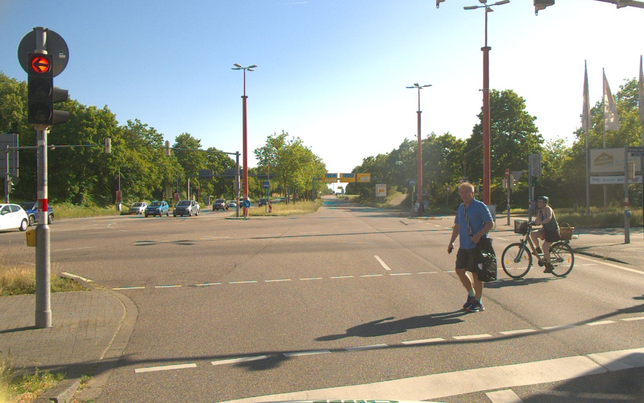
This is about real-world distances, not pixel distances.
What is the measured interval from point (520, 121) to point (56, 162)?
53.5 meters

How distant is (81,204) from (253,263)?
199 ft

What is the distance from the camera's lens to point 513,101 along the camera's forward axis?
216 ft

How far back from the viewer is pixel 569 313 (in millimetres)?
7653

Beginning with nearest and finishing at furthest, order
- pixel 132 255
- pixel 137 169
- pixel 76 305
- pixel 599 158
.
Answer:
pixel 76 305, pixel 132 255, pixel 599 158, pixel 137 169

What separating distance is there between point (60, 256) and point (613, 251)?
16.2 metres

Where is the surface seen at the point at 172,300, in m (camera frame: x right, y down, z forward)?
(-2.46, 1.54, 8.59)

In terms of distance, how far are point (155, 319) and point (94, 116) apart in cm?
6307

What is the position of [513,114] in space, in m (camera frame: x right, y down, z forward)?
(22.11, -9.51, 64.47)

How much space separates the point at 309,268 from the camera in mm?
12531

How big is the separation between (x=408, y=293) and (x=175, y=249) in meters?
9.59

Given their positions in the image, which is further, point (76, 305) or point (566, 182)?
point (566, 182)

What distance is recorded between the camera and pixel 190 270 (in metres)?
12.1

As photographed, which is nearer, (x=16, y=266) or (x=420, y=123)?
(x=16, y=266)

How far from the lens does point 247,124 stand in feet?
158

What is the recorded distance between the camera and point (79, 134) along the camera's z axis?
62.8 meters

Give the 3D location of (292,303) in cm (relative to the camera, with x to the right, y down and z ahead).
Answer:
(-55, 157, 847)

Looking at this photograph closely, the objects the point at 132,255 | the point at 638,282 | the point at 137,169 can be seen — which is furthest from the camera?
the point at 137,169

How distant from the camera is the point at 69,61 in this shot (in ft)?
22.3

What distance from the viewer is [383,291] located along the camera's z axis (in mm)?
9448

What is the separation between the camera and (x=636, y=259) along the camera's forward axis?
47.6ft

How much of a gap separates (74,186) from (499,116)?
51.1 m

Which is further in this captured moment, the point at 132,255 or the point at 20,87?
the point at 20,87
